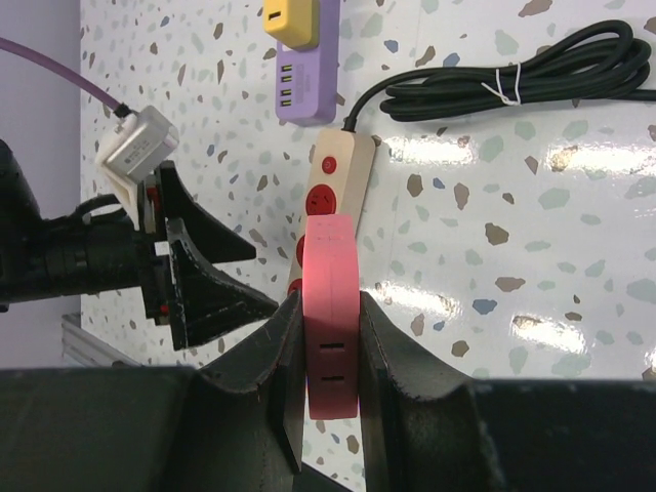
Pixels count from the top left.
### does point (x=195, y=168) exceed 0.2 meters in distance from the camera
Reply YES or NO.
YES

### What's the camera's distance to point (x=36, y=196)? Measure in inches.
About 26.5 inches

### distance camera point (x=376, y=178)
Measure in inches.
About 14.2 inches

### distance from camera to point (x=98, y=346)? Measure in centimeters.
About 68.2 centimeters

